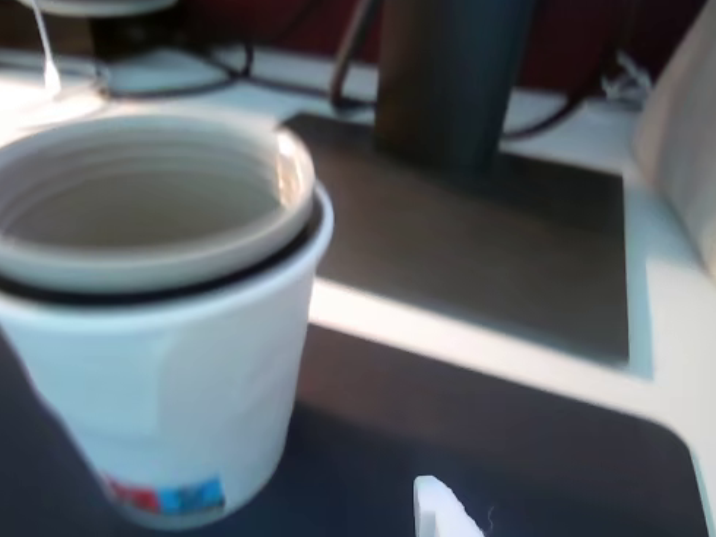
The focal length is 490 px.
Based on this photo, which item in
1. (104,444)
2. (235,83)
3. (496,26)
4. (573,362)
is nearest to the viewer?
(104,444)

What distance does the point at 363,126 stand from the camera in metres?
0.354

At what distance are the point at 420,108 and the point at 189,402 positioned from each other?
0.789 feet

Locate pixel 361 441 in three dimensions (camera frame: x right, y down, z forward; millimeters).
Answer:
(1, 50, 140)

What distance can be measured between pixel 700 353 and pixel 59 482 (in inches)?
8.69

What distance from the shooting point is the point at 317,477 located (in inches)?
5.08

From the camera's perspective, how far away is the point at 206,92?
40.6cm

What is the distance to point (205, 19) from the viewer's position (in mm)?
550

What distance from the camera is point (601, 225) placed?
0.256 meters

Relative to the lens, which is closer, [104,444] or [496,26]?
[104,444]

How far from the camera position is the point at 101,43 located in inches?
17.34

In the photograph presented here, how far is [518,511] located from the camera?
4.97 inches

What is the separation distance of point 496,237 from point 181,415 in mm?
185

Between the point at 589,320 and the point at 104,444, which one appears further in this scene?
the point at 589,320

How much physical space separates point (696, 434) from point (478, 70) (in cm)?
20.3

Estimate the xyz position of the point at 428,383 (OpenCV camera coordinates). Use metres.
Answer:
(0.024, 0.039, 0.163)

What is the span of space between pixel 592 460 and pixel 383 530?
0.067 m

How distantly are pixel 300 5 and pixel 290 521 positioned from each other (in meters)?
0.517

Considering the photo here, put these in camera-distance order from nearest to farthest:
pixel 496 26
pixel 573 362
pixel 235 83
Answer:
pixel 573 362, pixel 496 26, pixel 235 83

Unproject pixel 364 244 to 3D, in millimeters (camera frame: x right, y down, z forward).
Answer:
(3, -11, 231)

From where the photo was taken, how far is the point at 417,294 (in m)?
0.203

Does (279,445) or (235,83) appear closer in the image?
(279,445)

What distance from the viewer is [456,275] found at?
0.704ft
